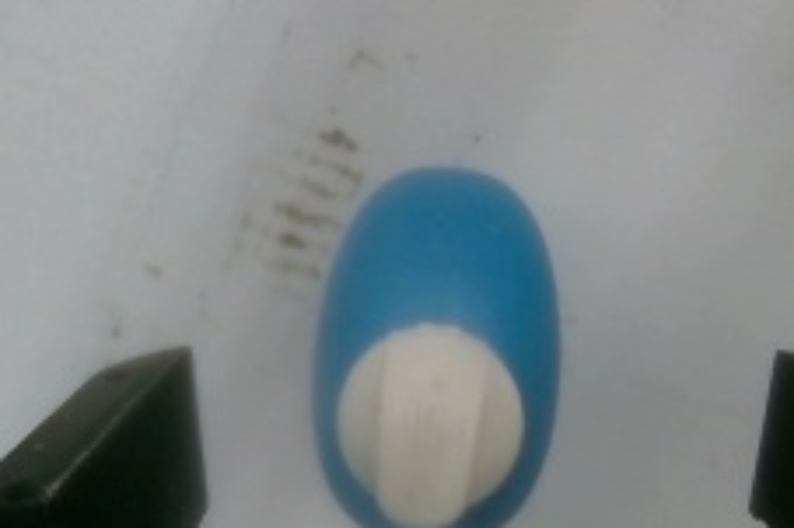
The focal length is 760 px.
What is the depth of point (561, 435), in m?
0.321
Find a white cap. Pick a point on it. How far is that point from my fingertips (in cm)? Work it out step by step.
Where the fingertips would meet: pixel (471, 418), depth ≈ 11.4 cm
White cap: pixel (428, 400), depth ≈ 12.5 cm
Ahead = object depth − fingertip depth = 12.5 − 11.4 = 1.1 cm
Right of the fingertips ≈ -0.6 cm
Down from the fingertips ≈ -0.2 cm
Straight-line distance = √(ahead² + right² + down²) = √(1.1² + (-0.6)² + (-0.2)²) = 1.3 cm
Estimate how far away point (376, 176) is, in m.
0.311
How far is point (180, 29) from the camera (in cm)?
30.8
